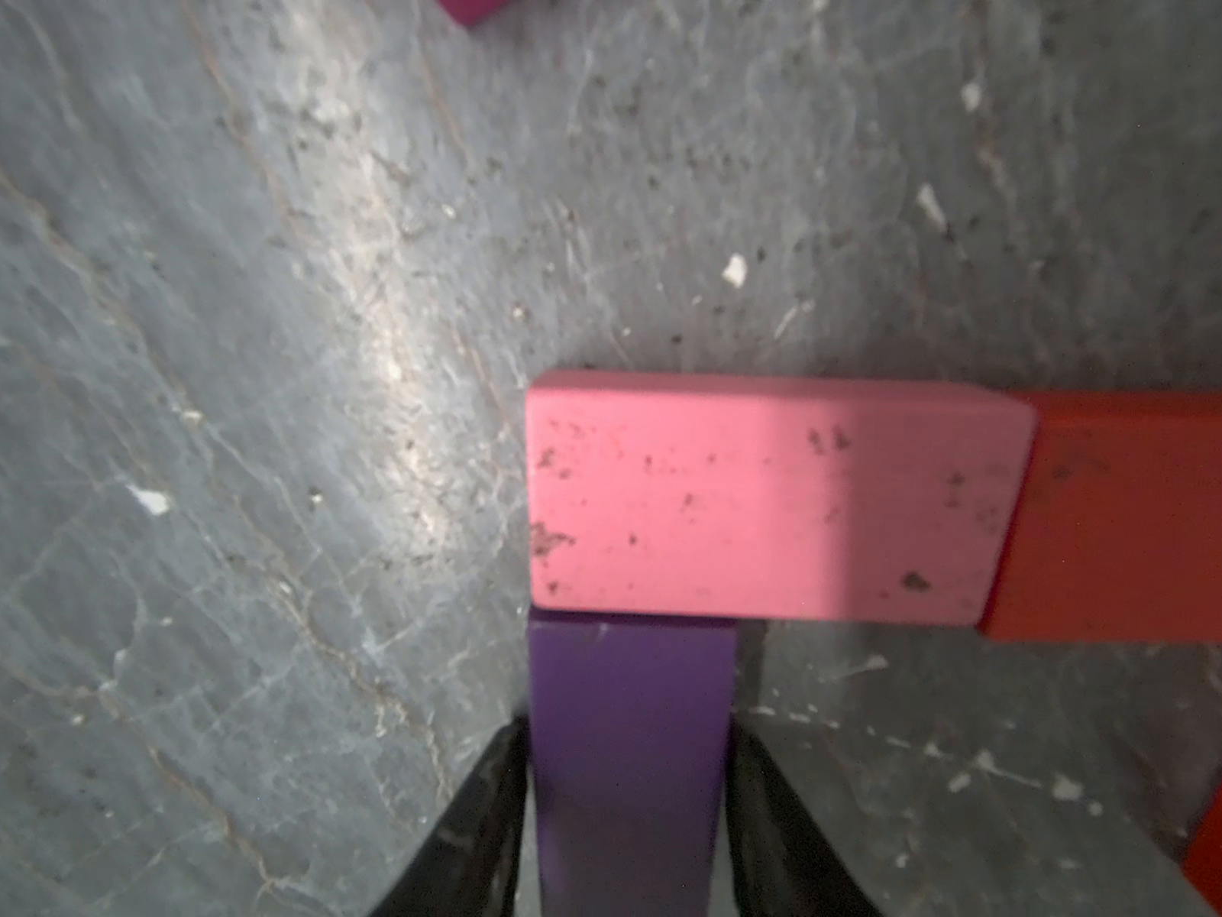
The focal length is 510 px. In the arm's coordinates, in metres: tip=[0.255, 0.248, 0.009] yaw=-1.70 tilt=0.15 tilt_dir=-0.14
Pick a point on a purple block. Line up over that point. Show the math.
Purple block: at (628, 755)
Spot straight below the gripper: (635, 752)
Offset right in the image ≈ -0.001 m
Offset up in the image ≈ 0.013 m
Image right, in the arm's axes = (cos(yaw), sin(yaw)) = (cos(-1.70), sin(-1.70)) = (-0.129, -0.992)
Image up, in the arm's axes = (-sin(yaw), cos(yaw)) = (0.992, -0.129)
Move = offset right × image right + offset up × image up = -0.001 × (-0.129, -0.992) + 0.013 × (0.992, -0.129) = (0.013, -0.001) m
New position = tip + move = (0.255, 0.248) + (0.013, -0.001) = (0.268, 0.247) m
Length of the move = √(0.013² + (-0.001)²) = 0.013 m
Lined up before the move (within 0.02 m)? 0.013 < 0.02, so yes
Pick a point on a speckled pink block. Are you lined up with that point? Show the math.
Speckled pink block: at (767, 500)
Spot straight below the gripper: (635, 752)
Offset right in the image ≈ 0.016 m
Offset up in the image ≈ 0.053 m
Image right, in the arm's axes = (cos(yaw), sin(yaw)) = (cos(-1.70), sin(-1.70)) = (-0.129, -0.992)
Image up, in the arm's axes = (-sin(yaw), cos(yaw)) = (0.992, -0.129)
Move = offset right × image right + offset up × image up = 0.016 × (-0.129, -0.992) + 0.053 × (0.992, -0.129) = (0.051, -0.023) m
New position = tip + move = (0.255, 0.248) + (0.051, -0.023) = (0.306, 0.225) m
Length of the move = √(0.051² + (-0.023)²) = 0.056 m
Lined up (within 0.02 m)? 0.056 ≥ 0.02, so no
